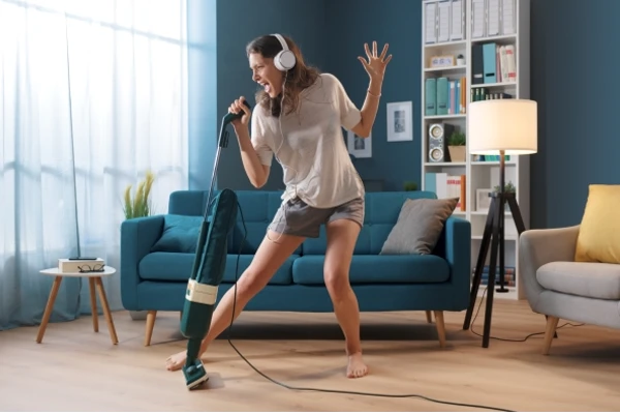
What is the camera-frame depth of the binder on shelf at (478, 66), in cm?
567.6
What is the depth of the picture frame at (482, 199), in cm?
573.0
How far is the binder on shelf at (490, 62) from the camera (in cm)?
562.1
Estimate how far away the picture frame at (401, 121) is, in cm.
635.2
